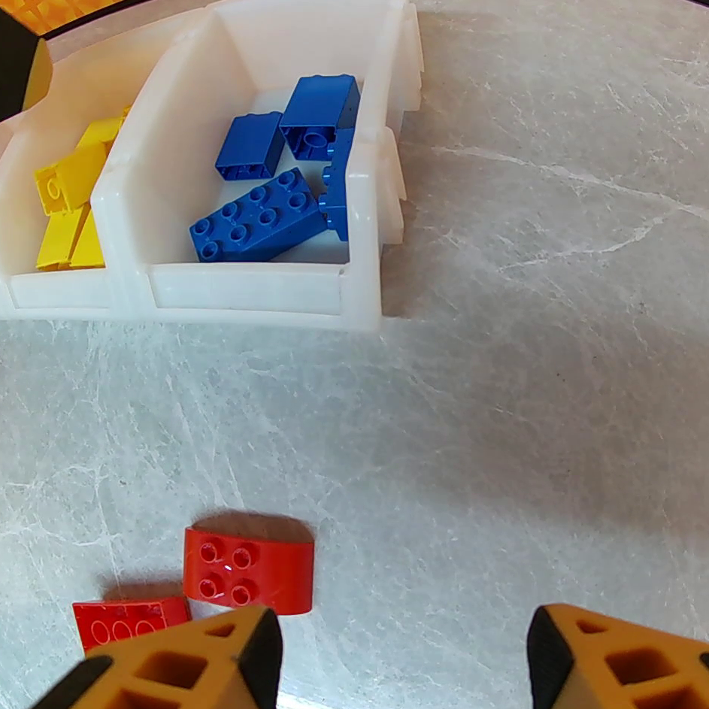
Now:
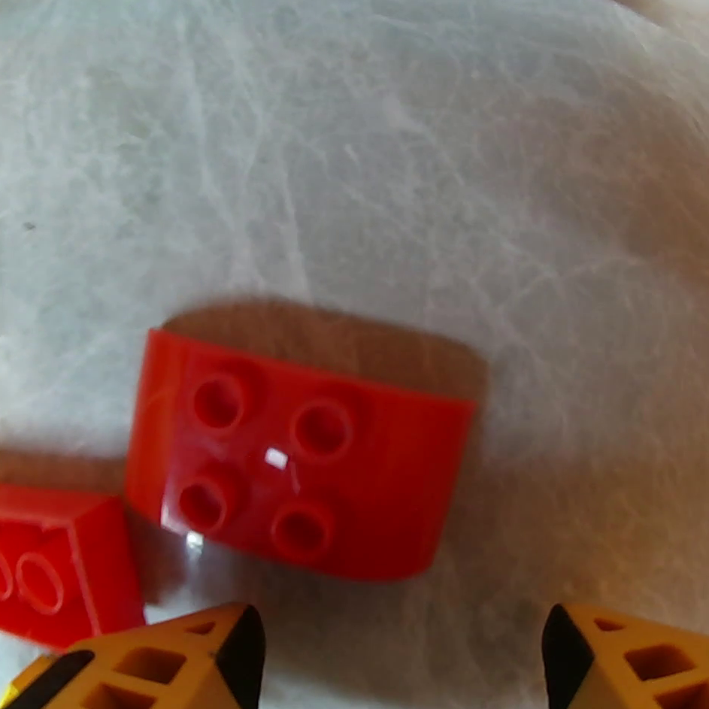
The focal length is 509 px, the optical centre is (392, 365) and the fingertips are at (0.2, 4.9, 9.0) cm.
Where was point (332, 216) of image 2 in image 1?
[248, 475]
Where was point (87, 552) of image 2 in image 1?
[167, 615]
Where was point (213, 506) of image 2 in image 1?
[211, 589]
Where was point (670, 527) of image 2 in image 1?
[429, 592]
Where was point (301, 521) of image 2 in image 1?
[240, 592]
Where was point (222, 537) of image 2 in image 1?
[215, 600]
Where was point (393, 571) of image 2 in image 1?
[287, 612]
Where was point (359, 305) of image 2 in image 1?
[264, 510]
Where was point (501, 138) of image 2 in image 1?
[309, 426]
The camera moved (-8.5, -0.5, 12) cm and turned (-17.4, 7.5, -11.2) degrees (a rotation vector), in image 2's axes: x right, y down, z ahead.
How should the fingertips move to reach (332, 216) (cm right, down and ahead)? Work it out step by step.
In image 1: (248, 475)
Lens distortion: too large to triangulate
Depth by eye ≈ 9.2 cm
Right of the camera = (x − centre x) × depth ÷ focal length = (332 − 392) × 9.2 ÷ 509 = -1.1 cm
Down from the camera = (y − centre y) × depth ÷ focal length = (216 − 365) × 9.2 ÷ 509 = -2.7 cm
From the fingertips = (right, down, depth) − fingertips = (-1.1, -2.7, 9.2) − (0.2, 4.9, 9.0) = (-1.3, -7.6, 0.2) cm
Between the fingers? no
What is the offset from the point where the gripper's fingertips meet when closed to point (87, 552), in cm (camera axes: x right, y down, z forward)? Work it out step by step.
In image 1: (167, 615)
Lens distortion: too large to triangulate
Depth by eye ≈ 7.5 cm
Right of the camera ≈ -5.6 cm
Down from the camera ≈ 3.4 cm
From the fingertips = (right, down, depth) − fingertips = (-5.6, 3.4, 7.5) − (0.2, 4.9, 9.0) = (-5.8, -1.5, -1.5) cm
Between the fingers? no
